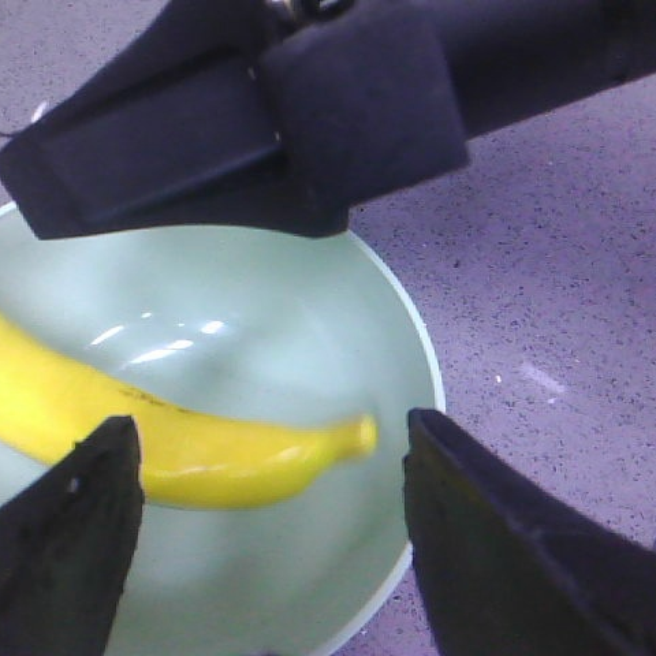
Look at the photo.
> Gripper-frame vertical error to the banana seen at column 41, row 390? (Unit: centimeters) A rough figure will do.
down 4 cm
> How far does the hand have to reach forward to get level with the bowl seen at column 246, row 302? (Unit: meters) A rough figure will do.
0.20 m
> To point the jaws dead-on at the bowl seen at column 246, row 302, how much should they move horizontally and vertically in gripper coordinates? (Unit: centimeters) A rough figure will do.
left 1 cm, then down 4 cm
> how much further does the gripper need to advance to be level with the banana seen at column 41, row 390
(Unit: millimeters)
111 mm
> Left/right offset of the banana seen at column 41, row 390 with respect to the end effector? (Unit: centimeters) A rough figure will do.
left 8 cm
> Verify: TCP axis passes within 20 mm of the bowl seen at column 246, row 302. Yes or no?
no
